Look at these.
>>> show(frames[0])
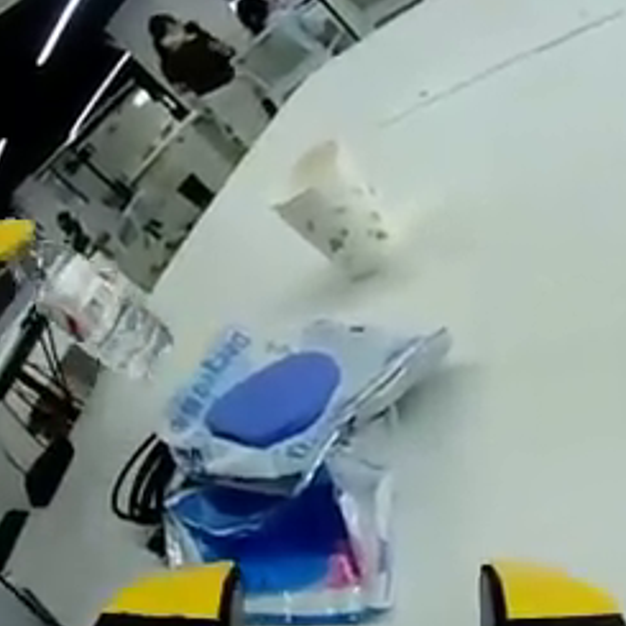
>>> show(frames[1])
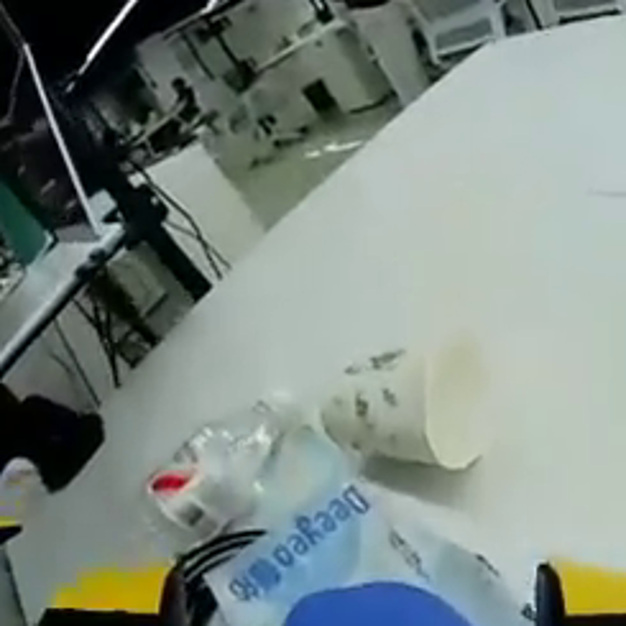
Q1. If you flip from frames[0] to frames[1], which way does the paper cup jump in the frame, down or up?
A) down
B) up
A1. A)

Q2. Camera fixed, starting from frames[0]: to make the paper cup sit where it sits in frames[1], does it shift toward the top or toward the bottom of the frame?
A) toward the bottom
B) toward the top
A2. A)

